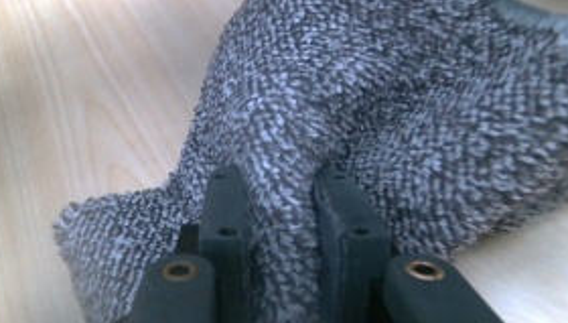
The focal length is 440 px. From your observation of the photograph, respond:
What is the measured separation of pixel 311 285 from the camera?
8.3 centimetres

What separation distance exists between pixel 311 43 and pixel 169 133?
8.8cm

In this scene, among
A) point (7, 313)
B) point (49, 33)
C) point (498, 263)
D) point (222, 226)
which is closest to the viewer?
point (222, 226)

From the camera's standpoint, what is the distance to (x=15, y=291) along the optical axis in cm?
15.3

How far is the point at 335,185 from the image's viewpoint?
89mm

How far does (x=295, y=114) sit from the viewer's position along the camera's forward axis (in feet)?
0.319

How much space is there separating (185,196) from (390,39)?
62 mm

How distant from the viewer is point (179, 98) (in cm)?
18.0

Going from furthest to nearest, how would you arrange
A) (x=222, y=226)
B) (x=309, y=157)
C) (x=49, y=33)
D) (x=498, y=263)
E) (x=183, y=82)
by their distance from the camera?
1. (x=49, y=33)
2. (x=183, y=82)
3. (x=498, y=263)
4. (x=309, y=157)
5. (x=222, y=226)

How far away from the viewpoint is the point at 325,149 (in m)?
0.098

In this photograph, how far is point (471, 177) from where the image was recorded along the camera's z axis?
0.090m

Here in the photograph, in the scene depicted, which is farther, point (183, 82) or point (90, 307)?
point (183, 82)

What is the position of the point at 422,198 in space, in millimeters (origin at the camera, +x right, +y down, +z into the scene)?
(28, 7, 92)

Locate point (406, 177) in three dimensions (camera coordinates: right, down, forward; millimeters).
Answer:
(25, 3, 94)

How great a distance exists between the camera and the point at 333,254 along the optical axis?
7.7 cm

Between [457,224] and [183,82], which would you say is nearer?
[457,224]

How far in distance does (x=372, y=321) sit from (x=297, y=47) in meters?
0.061

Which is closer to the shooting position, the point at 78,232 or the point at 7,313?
the point at 78,232

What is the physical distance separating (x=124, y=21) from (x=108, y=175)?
87 mm

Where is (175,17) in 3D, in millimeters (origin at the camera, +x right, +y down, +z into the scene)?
(-51, -68, 205)

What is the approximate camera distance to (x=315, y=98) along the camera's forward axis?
3.90 inches

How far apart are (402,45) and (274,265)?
5.6 cm
